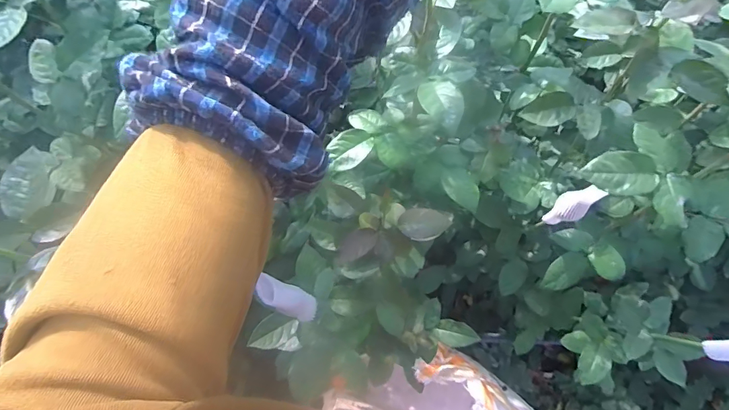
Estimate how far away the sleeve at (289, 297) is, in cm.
27.0
